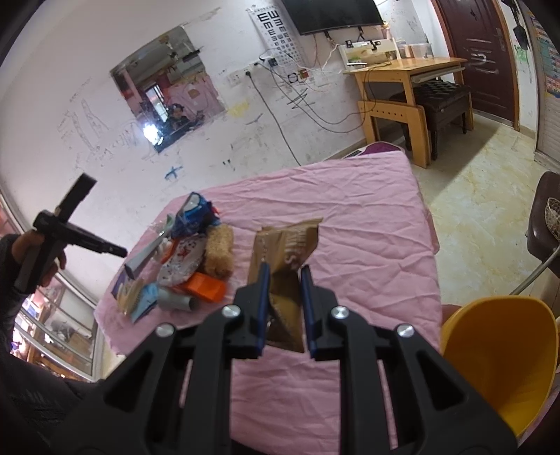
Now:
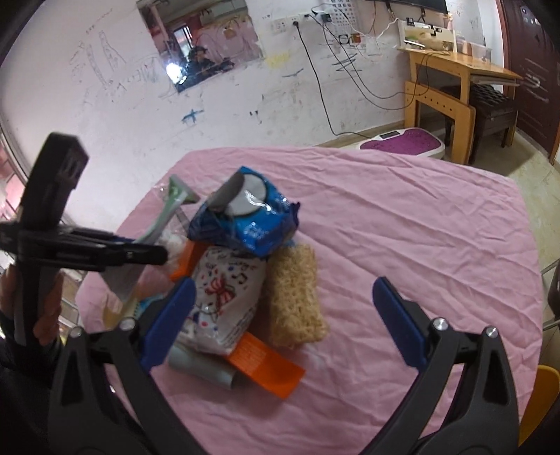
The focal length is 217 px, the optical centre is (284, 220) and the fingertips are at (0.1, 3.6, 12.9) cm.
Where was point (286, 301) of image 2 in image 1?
[210, 246]
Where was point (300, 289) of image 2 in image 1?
[218, 241]
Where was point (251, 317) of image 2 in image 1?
[198, 263]
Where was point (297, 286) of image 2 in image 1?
[216, 240]
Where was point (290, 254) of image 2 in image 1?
[215, 228]
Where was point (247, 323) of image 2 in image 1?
[196, 266]
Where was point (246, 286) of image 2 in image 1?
[195, 247]
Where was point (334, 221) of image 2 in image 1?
[252, 216]
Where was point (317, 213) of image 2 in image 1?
[244, 214]
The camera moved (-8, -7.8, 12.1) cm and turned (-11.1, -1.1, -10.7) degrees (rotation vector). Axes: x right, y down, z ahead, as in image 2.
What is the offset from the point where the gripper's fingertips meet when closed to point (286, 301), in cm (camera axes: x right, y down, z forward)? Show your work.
Match in image 1: (210, 246)
Lens distortion: small
With the camera's turn undone = (210, 246) rotated by (11.1, 1.1, 10.7) degrees = (215, 190)
Parallax in y = 190 − 301 = -111 px
Pixels from centre = 190 − 220 = -30 px
Depth = (focal length × move down − pixels from centre × move ahead) ÷ parallax = (217 × (-7.8) − (-30) × 12.1) ÷ (-111) = (-1692.6 − (-363)) ÷ (-111) = -1329.6 ÷ (-111) = 12.0 cm
Right of the camera ≈ 0.1 cm
Down from the camera ≈ 4.7 cm
From the fingertips = (right, down, depth) − fingertips = (0.1, 4.7, 12.0) − (0.1, 3.6, 12.9) = (0.0, 1.1, -0.9) cm
Between the fingers? yes
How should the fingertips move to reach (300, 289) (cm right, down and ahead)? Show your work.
Match in image 1: (218, 241)
Lens distortion: small
With the camera's turn undone = (218, 241) rotated by (11.1, 1.1, 10.7) degrees = (223, 187)
Parallax in y = 187 − 289 = -102 px
Pixels from centre = 187 − 220 = -33 px
Depth = (focal length × move down − pixels from centre × move ahead) ÷ parallax = (217 × (-7.8) − (-33) × 12.1) ÷ (-102) = (-1692.6 − (-399.3)) ÷ (-102) = -1293.3 ÷ (-102) = 12.7 cm
Right of the camera ≈ 1.0 cm
Down from the camera ≈ 4.2 cm
From the fingertips = (right, down, depth) − fingertips = (1.0, 4.2, 12.7) − (0.1, 3.6, 12.9) = (0.9, 0.6, -0.2) cm
Between the fingers? yes
